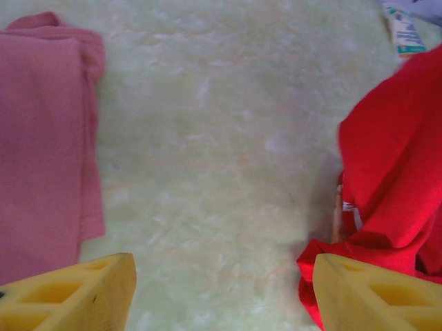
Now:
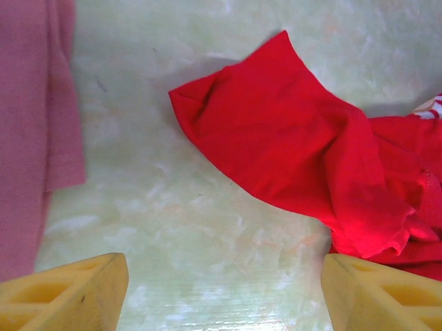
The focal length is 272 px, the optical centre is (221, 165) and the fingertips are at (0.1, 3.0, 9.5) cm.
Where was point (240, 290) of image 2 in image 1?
[224, 314]
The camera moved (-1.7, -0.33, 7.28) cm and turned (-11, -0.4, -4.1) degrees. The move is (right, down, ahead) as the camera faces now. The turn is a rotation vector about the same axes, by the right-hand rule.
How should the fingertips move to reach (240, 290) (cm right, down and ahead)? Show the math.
In image 1: (224, 314)
Lens distortion: small
With the camera's turn undone = (224, 314) rotated by (11, 0.4, 4.1) degrees = (218, 252)
Disparity in y = 252 - 290 = -38 px
Pixels from centre = 252 - 165 = 87 px
Depth = (focal length × move down - pixels from centre × move ahead) / disparity = (272 × (-0.33) - 87 × 7.28) / (-38) = (-89.76 - 633.36) / (-38) = -723.12 / (-38) = 19.0 cm
Right of the camera = (x - centre x) × depth / focal length = (240 - 221) × 19.0 / 272 = 1.3 cm
Down from the camera = (y - centre y) × depth / focal length = (290 - 165) × 19.0 / 272 = 8.7 cm
From the fingertips = (right, down, depth) - fingertips = (1.3, 8.7, 19.0) - (0.1, 3.0, 9.5) = (1.2, 5.7, 9.5) cm
Between the fingers? no
